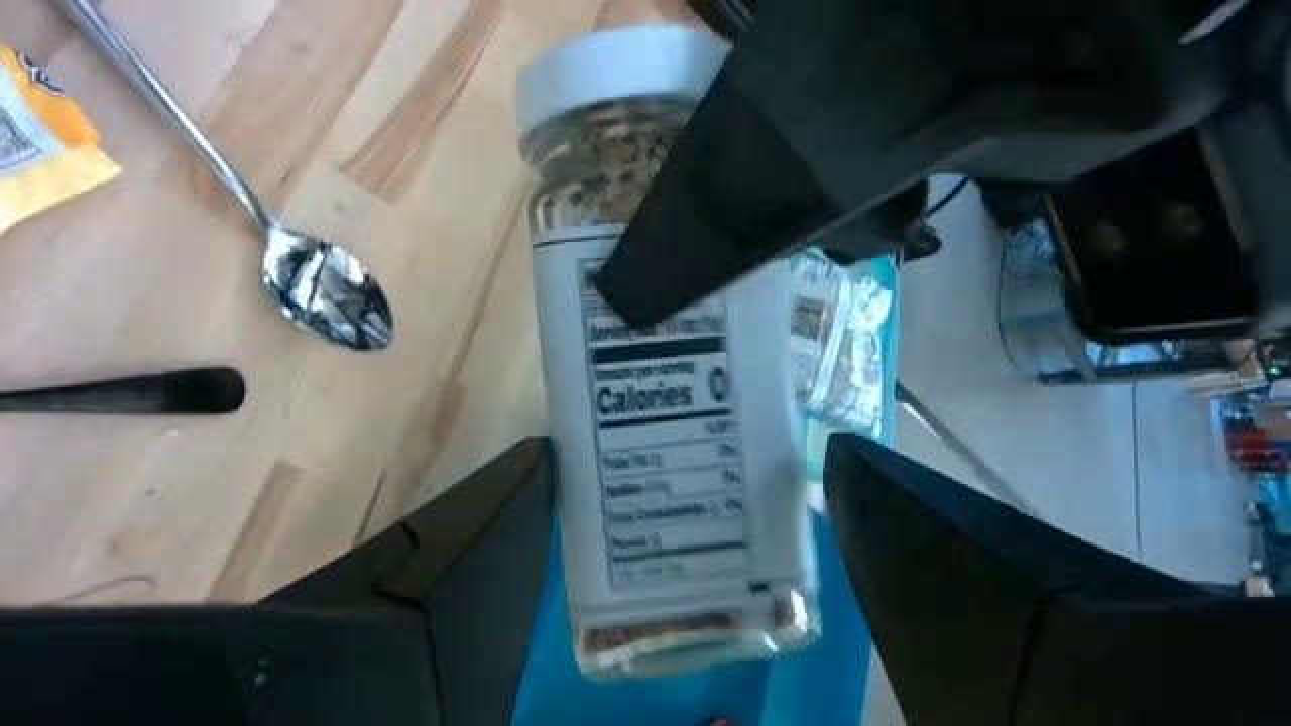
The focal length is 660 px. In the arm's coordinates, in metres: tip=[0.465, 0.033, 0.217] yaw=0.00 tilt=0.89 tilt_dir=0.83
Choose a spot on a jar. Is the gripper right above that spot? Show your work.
Jar: pixel (656, 454)
Going straight down, the gripper lands at: (705, 471)
Gap right in the image ≈ -0.008 m
Gap up in the image ≈ 0.003 m
Image right, in the arm's axes = (cos(yaw), sin(yaw)) = (cos(0.00), sin(0.00)) = (1.000, 0.000)
Image up, in the arm's axes = (-sin(yaw), cos(yaw)) = (0.000, 1.000)
Move = gap right * image right + gap up * image up = -0.008 * (1.000, 0.000) + 0.003 * (0.000, 1.000) = (-0.008, 0.003) m
Target = tip + move = (0.465, 0.033) + (-0.008, 0.003) = (0.457, 0.036) m
Length of the move = sqrt((-0.008)^2 + 0.003^2) = 0.009 m
Lined up (within 0.02 m)? 0.009 < 0.02, so yes
